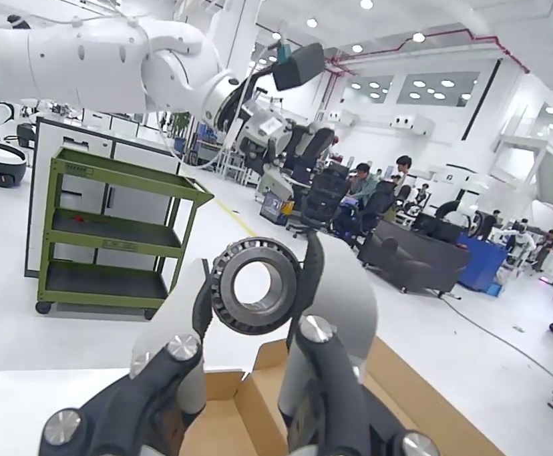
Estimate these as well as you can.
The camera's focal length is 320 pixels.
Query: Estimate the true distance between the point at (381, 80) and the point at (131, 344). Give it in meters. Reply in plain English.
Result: About 6.64 metres, straight-line.
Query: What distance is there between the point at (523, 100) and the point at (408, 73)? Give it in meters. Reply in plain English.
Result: I'd say 1.96 metres.
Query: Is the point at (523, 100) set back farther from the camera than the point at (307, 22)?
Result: no
